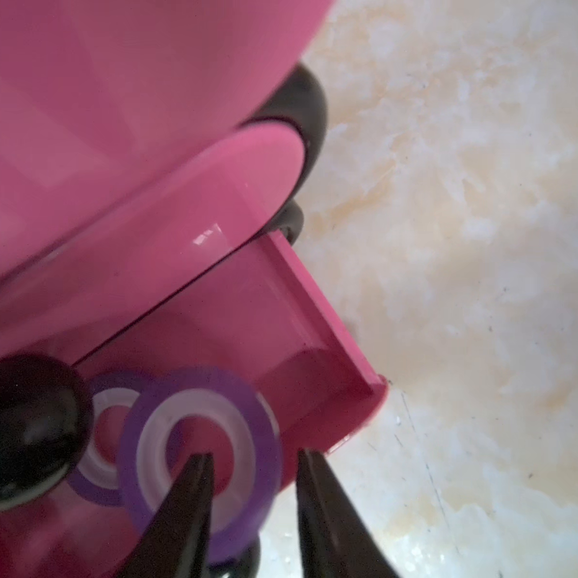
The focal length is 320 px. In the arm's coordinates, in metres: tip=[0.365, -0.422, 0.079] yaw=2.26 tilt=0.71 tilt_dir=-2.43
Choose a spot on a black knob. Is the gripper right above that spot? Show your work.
Black knob: pixel (8, 438)
Going straight down, the gripper lands at: (251, 468)
Gap right in the picture ≈ -0.043 m
Gap up in the picture ≈ 0.015 m
Picture right, in the arm's axes = (cos(yaw), sin(yaw)) = (cos(2.26), sin(2.26)) = (-0.636, 0.772)
Picture up, in the arm's axes = (-sin(yaw), cos(yaw)) = (-0.772, -0.636)
Move = gap right * picture right + gap up * picture up = -0.043 * (-0.636, 0.772) + 0.015 * (-0.772, -0.636) = (0.016, -0.043) m
Goal = tip + move = (0.365, -0.422) + (0.016, -0.043) = (0.381, -0.465) m
Distance to move = sqrt(0.016^2 + (-0.043)^2) = 0.046 m
Lined up (within 0.02 m)? 0.046 >= 0.02, so no
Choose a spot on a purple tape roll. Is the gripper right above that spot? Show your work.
Purple tape roll: pixel (118, 388)
Going straight down, the gripper lands at: (251, 468)
Gap right in the picture ≈ -0.057 m
Gap up in the picture ≈ 0.020 m
Picture right, in the arm's axes = (cos(yaw), sin(yaw)) = (cos(2.26), sin(2.26)) = (-0.636, 0.772)
Picture up, in the arm's axes = (-sin(yaw), cos(yaw)) = (-0.772, -0.636)
Move = gap right * picture right + gap up * picture up = -0.057 * (-0.636, 0.772) + 0.020 * (-0.772, -0.636) = (0.021, -0.057) m
Goal = tip + move = (0.365, -0.422) + (0.021, -0.057) = (0.386, -0.479) m
Distance to move = sqrt(0.021^2 + (-0.057)^2) = 0.061 m
Lined up (within 0.02 m)? 0.061 >= 0.02, so no
